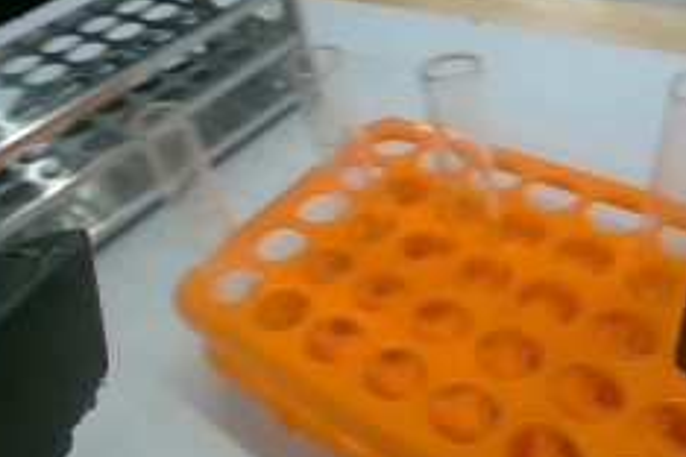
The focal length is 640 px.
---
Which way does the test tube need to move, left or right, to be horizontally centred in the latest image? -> Right.
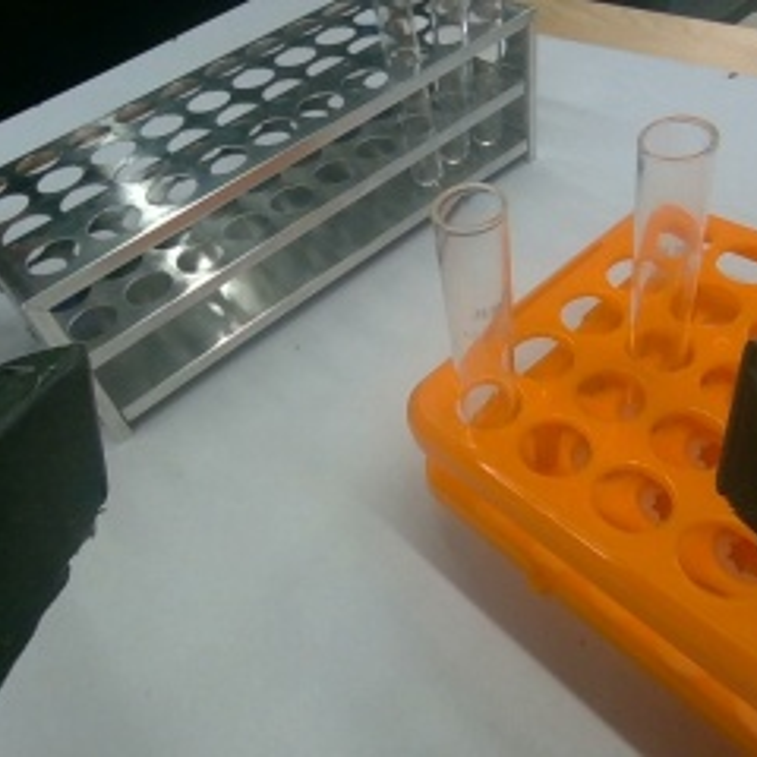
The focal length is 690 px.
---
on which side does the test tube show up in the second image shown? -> Right.
